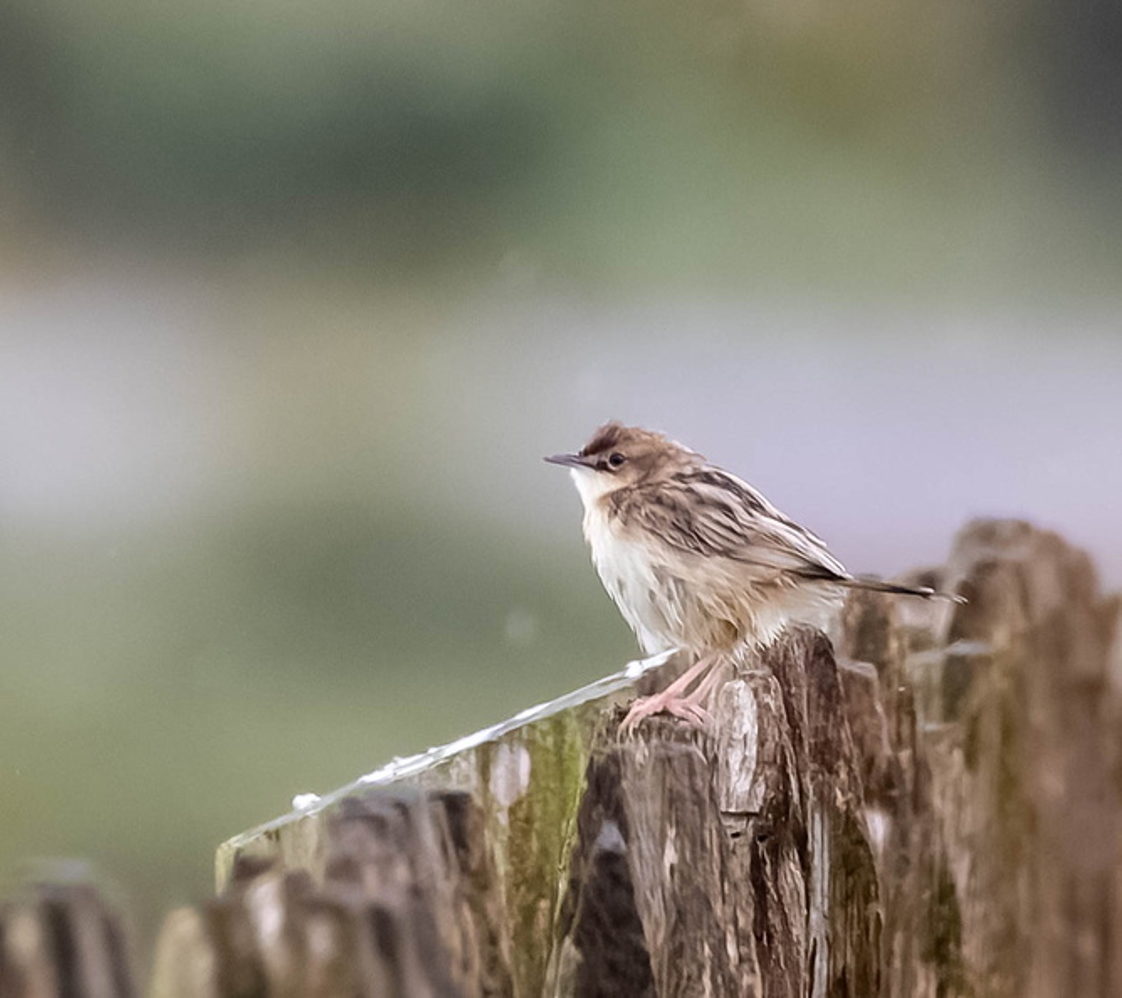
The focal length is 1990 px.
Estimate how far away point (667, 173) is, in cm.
49.6
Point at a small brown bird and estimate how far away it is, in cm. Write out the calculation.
Pixel: (697, 558)
Edges: (556, 454), (822, 622)
Size in pixels = sqrt((822 - 556)^2 + (622 - 454)^2) = 315 px
True size ≈ 7.4 cm
Distance = focal length * true size / size in pixels = 1990 * 7.4 / 315 = 46.7 cm
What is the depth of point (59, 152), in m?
0.46
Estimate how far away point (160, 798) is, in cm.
44.7
